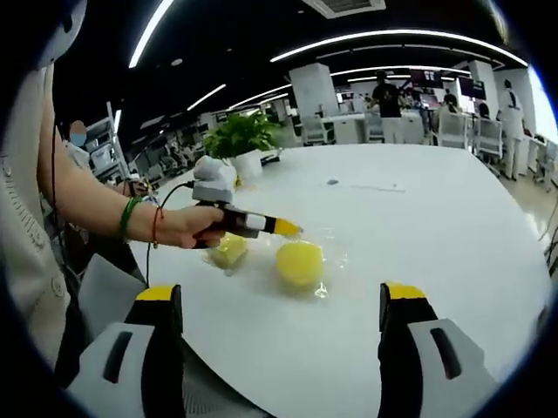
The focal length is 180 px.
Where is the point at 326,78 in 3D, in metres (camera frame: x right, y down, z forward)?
(1.413, -3.893, 4.497)

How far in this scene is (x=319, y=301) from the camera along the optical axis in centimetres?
25.1

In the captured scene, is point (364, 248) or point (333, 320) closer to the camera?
point (333, 320)

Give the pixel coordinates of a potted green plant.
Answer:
(240, 135)

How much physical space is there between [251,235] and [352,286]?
18.7 cm

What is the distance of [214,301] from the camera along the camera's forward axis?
0.960 feet

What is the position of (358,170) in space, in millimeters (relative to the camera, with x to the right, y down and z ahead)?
(305, -141, 659)

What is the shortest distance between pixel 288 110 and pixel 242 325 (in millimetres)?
5694

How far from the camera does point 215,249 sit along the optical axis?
14.85 inches

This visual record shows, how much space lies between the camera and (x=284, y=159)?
105.7 centimetres

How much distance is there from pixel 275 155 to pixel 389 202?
2.639 feet

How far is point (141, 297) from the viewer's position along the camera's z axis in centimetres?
7.3

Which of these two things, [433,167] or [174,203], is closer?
[433,167]

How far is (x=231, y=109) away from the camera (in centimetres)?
498.3

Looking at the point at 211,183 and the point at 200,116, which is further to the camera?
the point at 200,116

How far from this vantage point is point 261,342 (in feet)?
0.681

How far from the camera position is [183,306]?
0.288 m

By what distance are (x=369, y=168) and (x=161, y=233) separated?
0.695 m
